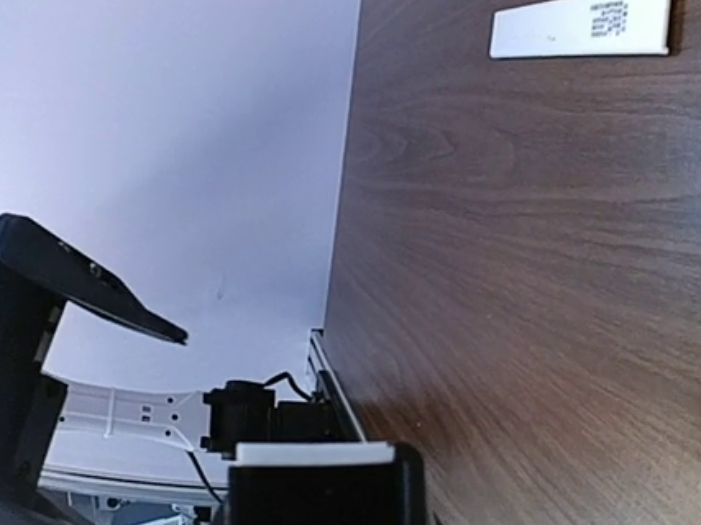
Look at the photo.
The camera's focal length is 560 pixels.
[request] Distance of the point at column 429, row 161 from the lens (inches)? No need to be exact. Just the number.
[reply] 16
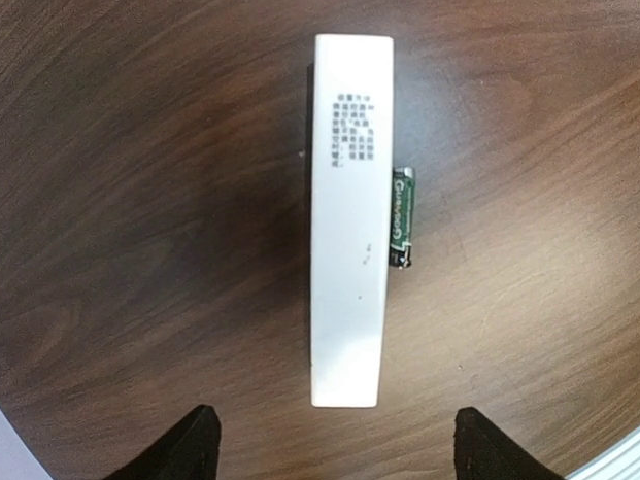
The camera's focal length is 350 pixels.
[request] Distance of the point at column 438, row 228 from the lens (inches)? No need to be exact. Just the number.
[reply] 6
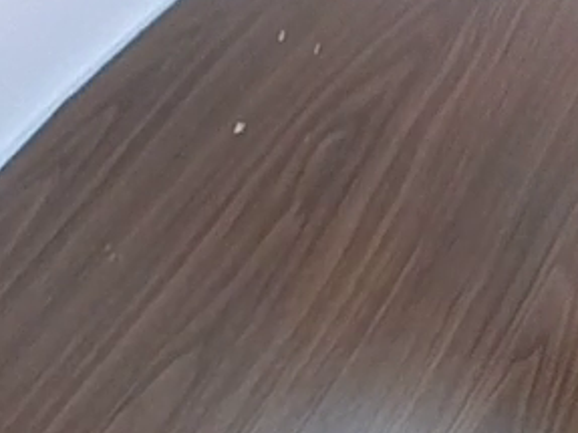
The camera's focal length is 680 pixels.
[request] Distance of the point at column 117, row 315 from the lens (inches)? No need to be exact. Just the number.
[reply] 17
